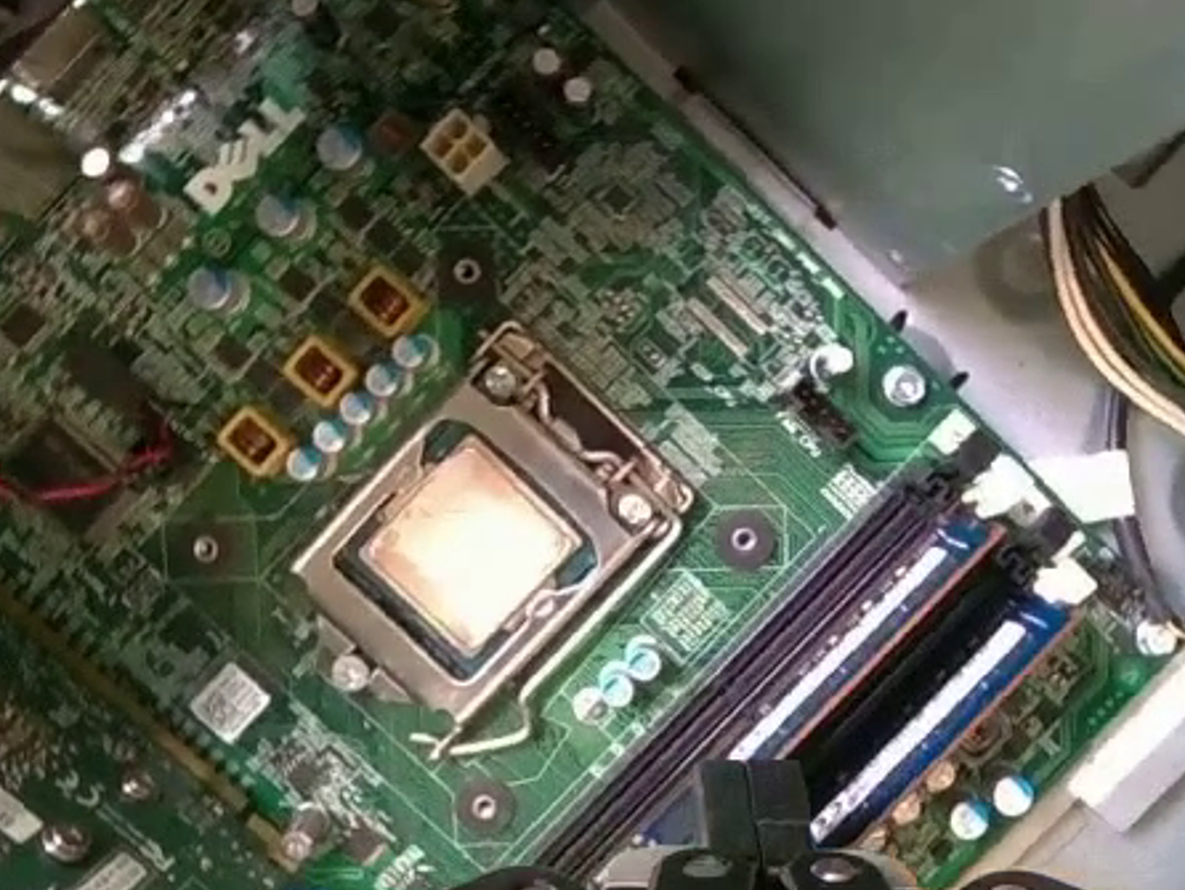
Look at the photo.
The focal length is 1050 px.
Question: Tell me how far into the scene the CPU socket sits, measured from the camera. (Unit: metres) Tell me briefly.
Answer: Approximately 0.202 metres.

Question: Distance between the green motherboard at 405,399 and the CPU socket at 530,506 please
(Unit: metres) Tell me briefly.
Answer: Roughly 0.032 metres.

Question: Do you know how wide the CPU socket is in metres? Tell me briefly.
Answer: Approximately 0.067 metres.

